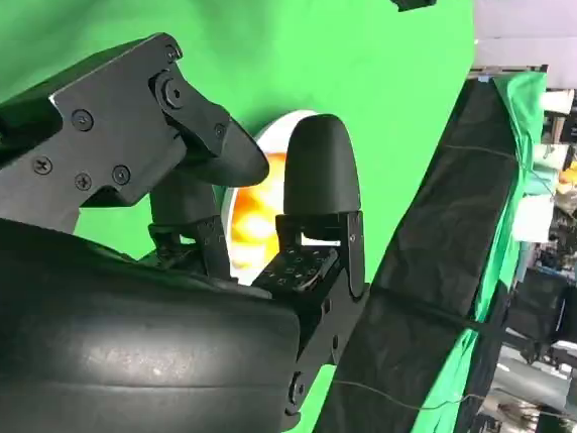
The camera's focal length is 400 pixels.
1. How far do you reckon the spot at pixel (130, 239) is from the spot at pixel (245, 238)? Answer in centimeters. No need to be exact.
10 cm
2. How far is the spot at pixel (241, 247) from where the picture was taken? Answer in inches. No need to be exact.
13 in
